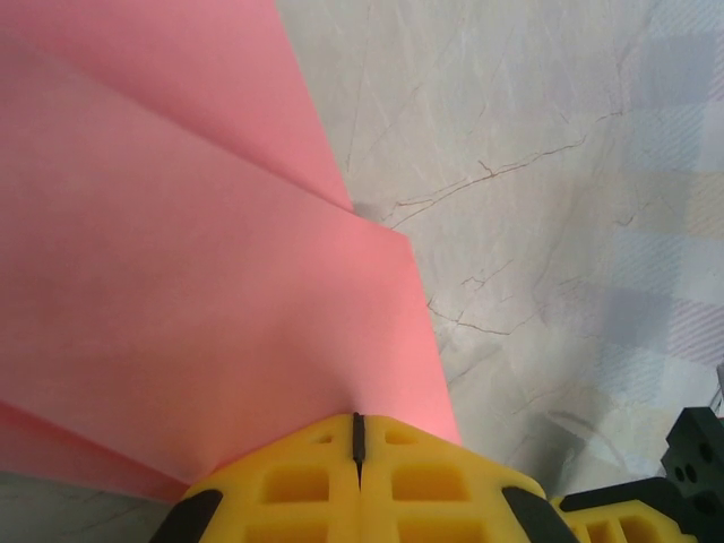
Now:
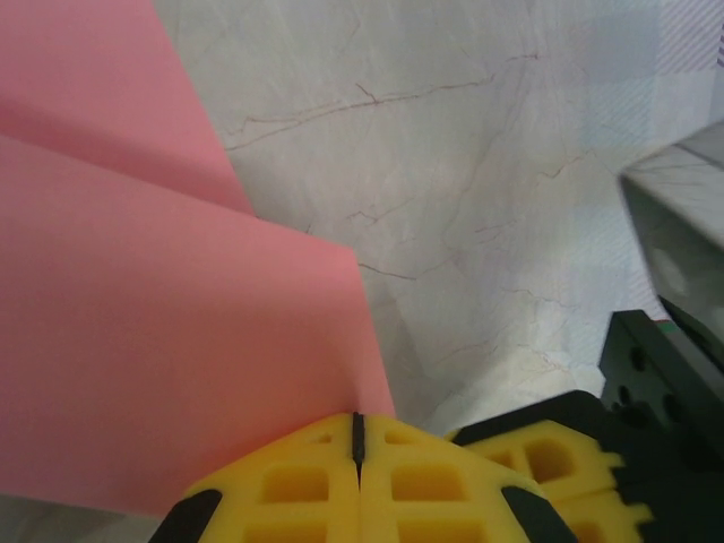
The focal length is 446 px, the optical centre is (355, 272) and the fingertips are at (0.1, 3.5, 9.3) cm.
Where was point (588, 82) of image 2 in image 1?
[663, 128]
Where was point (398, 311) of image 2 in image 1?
[493, 365]
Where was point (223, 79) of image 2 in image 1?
[382, 172]
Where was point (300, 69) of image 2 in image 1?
[438, 154]
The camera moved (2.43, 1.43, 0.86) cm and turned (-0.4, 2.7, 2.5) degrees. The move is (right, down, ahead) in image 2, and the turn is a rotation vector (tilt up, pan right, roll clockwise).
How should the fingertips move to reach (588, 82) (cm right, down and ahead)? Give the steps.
Same point in image 1: (663, 128)
Lens distortion: small
With the camera's turn undone = (663, 128) rotated by (0.4, -2.7, -2.5) degrees = (627, 116)
Disparity in x = 627 - 588 = 39 px
Pixels from centre = 627 - 355 = 272 px
Depth = (focal length × move right - pixels from centre × move ahead) / disparity = (446 × 2.43 - 272 × 0.86) / 39 = (1083.78 - 233.92) / 39 = 849.86 / 39 = 21.8 cm
Right of the camera ≈ 11.6 cm
Down from the camera ≈ -9.4 cm
Offset = (right, down, depth) - fingertips = (11.6, -9.4, 21.8) - (0.1, 3.5, 9.3) = (11.5, -12.9, 12.5) cm
Between the fingers? no
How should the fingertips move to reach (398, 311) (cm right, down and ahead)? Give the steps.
Same point in image 1: (493, 365)
Lens distortion: small
With the camera's turn undone = (493, 365) rotated by (0.4, -2.7, -2.5) degrees = (474, 355)
Disparity in x = 474 - 398 = 76 px
Pixels from centre = 474 - 355 = 119 px
Depth = (focal length × move right - pixels from centre × move ahead) / disparity = (446 × 2.43 - 119 × 0.86) / 76 = (1083.78 - 102.34) / 76 = 981.44 / 76 = 12.9 cm
Right of the camera = (x - centre x) × depth / focal length = (398 - 355) × 12.9 / 446 = 1.2 cm
Down from the camera = (y - centre y) × depth / focal length = (311 - 272) × 12.9 / 446 = 1.1 cm
Offset = (right, down, depth) - fingertips = (1.2, 1.1, 12.9) - (0.1, 3.5, 9.3) = (1.1, -2.4, 3.6) cm
Between the fingers? no
